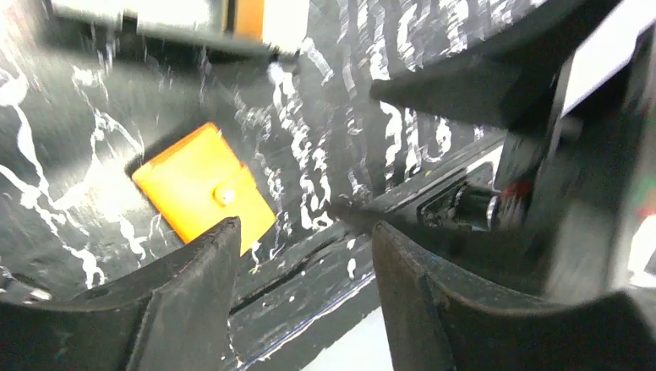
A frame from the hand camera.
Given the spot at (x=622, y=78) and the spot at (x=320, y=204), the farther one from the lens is the spot at (x=320, y=204).
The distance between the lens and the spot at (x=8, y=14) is 209 mm.
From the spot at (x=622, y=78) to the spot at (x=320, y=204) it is 295 mm.
